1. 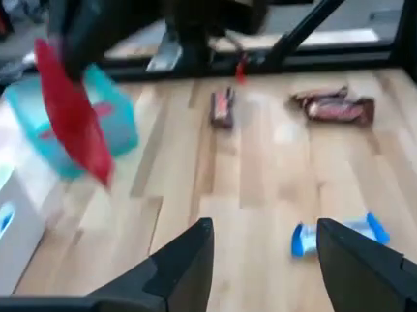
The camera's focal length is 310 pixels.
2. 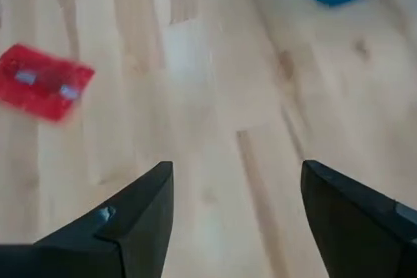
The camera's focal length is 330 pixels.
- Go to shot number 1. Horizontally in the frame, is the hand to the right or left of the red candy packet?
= right
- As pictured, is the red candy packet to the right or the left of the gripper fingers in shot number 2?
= left
